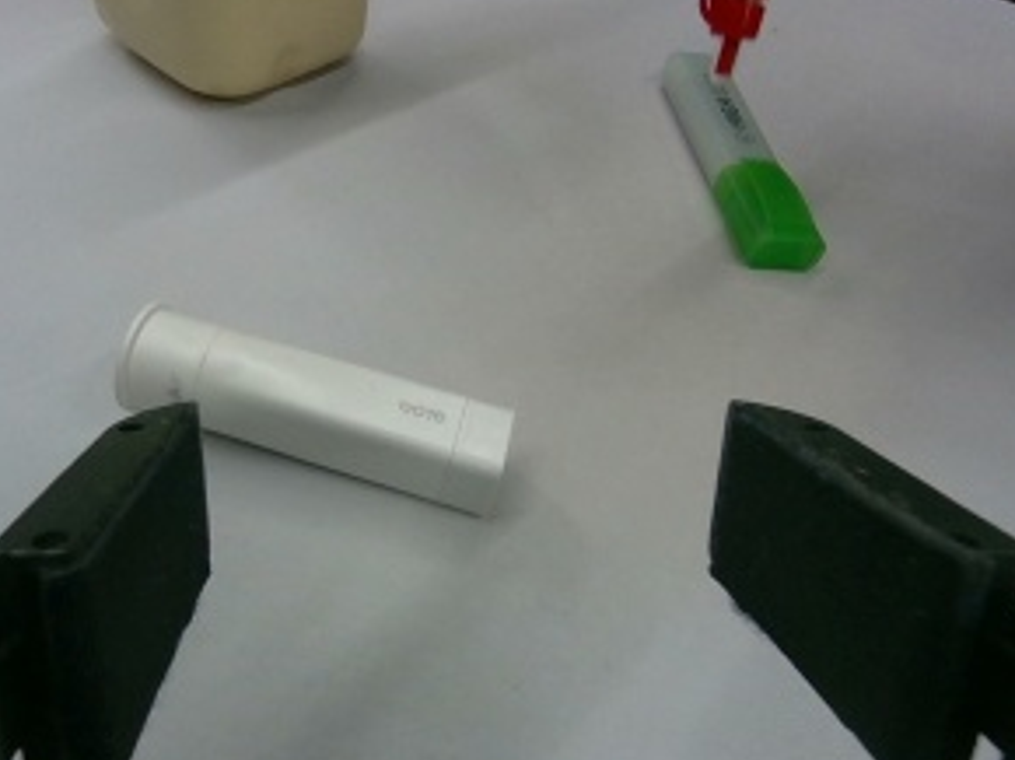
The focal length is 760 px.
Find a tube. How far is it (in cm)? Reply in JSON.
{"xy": [313, 404], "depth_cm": 16.9}
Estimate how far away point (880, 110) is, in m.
0.327
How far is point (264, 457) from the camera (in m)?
0.183
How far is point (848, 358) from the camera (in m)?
0.226
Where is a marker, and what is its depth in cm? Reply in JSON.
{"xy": [743, 159], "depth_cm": 26.2}
